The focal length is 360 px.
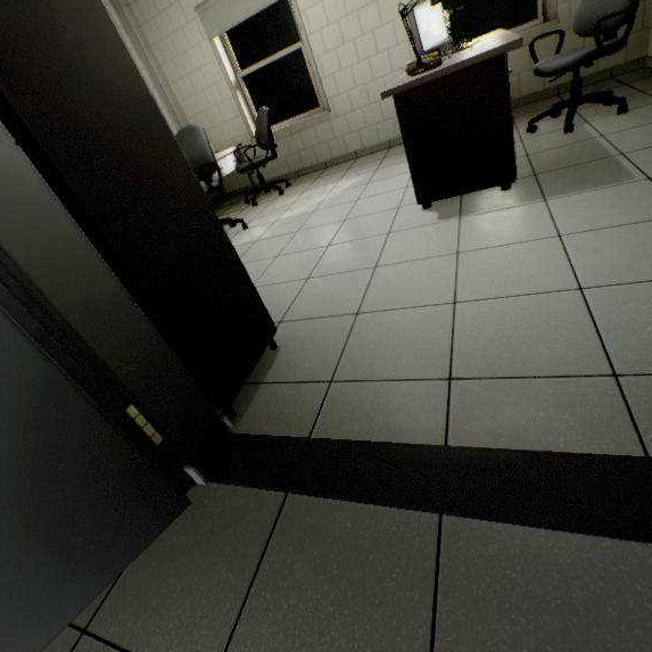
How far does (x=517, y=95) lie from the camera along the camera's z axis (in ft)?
14.1

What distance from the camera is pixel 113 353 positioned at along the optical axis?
3.61ft

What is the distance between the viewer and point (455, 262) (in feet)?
6.70

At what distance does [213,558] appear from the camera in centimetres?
115

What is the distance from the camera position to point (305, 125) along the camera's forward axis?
523 centimetres

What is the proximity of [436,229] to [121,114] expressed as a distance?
1918 mm

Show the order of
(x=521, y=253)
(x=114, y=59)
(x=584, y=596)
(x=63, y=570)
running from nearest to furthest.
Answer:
(x=584, y=596), (x=63, y=570), (x=114, y=59), (x=521, y=253)

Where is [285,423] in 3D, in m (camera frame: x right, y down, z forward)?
(-0.17, 0.40, 1.51)

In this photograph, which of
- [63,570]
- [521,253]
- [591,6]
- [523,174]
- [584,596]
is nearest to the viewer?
[584,596]

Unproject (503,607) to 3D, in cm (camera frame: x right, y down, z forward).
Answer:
(39, 62, 83)

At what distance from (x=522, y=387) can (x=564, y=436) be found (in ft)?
0.69

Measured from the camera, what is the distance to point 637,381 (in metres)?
1.13

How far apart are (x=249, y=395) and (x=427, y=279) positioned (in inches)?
44.2

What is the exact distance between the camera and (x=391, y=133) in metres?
4.96

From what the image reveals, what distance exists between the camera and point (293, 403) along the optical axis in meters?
1.59

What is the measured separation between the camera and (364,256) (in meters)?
2.52

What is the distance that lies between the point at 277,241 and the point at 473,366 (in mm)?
2509

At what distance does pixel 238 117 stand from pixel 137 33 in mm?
1694

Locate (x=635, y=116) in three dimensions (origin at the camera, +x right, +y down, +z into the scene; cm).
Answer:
(243, -165, 283)

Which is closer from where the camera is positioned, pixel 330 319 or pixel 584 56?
pixel 330 319

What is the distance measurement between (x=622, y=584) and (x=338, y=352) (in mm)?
1198

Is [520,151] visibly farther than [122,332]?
Yes

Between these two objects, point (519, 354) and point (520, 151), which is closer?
point (519, 354)
